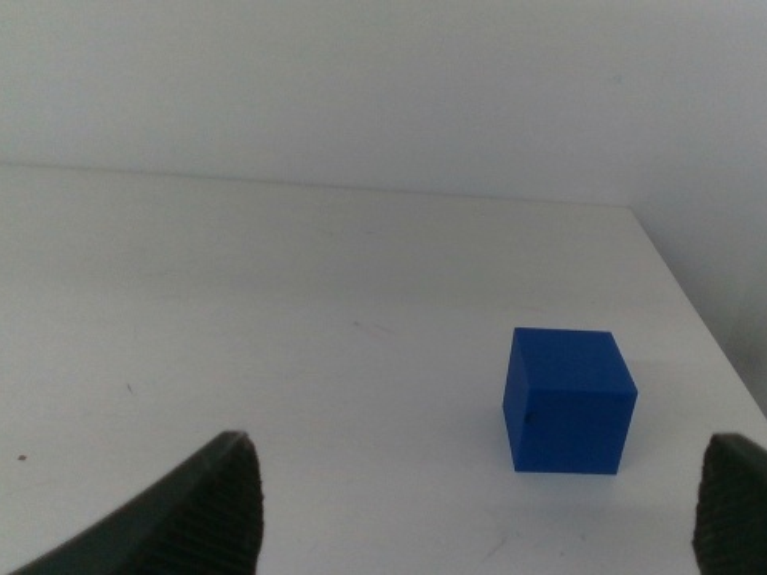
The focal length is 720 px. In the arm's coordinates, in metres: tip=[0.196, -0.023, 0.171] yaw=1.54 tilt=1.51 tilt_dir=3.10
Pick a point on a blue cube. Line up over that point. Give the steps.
Blue cube: at (569, 398)
Spot straight below the gripper: below the picture
Gap right in the picture ≈ 0.054 m
Gap up in the picture ≈ 0.180 m
Picture right, in the arm's axes = (cos(yaw), sin(yaw)) = (cos(1.54), sin(1.54)) = (0.031, 1.000)
Picture up, in the arm's axes = (-sin(yaw), cos(yaw)) = (-1.000, 0.031)
Move = gap right * picture right + gap up * picture up = 0.054 * (0.031, 1.000) + 0.180 * (-1.000, 0.031) = (-0.178, 0.060) m
Target = tip + move = (0.196, -0.023) + (-0.178, 0.060) = (0.018, 0.037) m
Distance to move = sqrt((-0.178)^2 + 0.060^2) = 0.188 m
Lined up before moving (within 0.02 m)? 0.188 >= 0.02, so no
